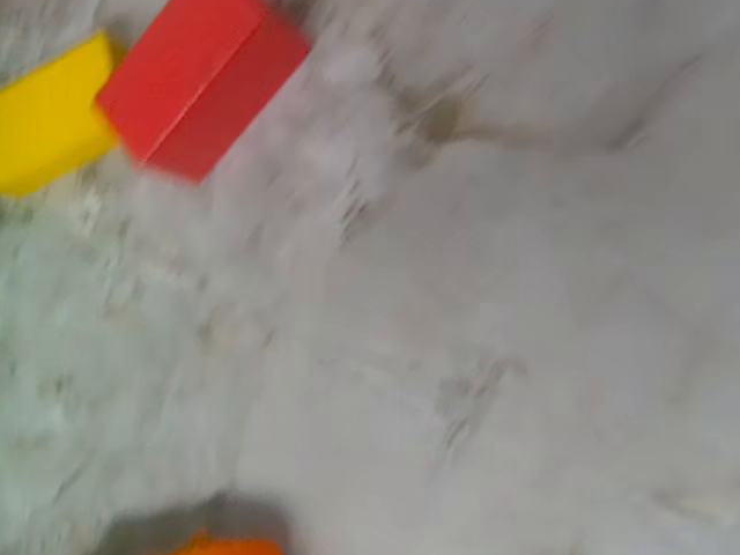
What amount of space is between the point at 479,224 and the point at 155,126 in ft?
0.322

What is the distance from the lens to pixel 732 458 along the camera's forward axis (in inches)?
7.41

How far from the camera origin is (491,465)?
213 millimetres

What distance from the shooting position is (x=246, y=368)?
24.8 centimetres

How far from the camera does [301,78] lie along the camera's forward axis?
248mm

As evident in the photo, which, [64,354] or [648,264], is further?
[64,354]

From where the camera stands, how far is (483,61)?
0.732 ft

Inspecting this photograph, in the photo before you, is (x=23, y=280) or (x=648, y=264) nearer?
(x=648, y=264)

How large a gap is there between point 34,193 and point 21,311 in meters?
0.039

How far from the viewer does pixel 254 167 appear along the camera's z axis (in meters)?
0.252

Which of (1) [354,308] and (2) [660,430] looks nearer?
(2) [660,430]

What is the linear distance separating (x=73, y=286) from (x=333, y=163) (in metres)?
0.105

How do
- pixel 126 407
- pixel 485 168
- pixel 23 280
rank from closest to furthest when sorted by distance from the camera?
pixel 485 168 → pixel 126 407 → pixel 23 280

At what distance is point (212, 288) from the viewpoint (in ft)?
0.837

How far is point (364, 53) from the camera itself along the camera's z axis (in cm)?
23.9

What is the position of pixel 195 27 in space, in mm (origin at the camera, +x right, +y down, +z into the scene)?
(-49, -67, 229)

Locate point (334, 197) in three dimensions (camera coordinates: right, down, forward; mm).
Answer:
(-10, -23, 240)

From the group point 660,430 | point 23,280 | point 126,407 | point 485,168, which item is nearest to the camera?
point 660,430

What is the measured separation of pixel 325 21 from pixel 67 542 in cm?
18.3

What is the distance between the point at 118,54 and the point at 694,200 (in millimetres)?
187

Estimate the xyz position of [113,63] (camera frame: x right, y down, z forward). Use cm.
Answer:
(-8.3, -6.5, 26.2)

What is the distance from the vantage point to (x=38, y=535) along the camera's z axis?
276 millimetres

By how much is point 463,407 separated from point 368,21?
0.369 ft
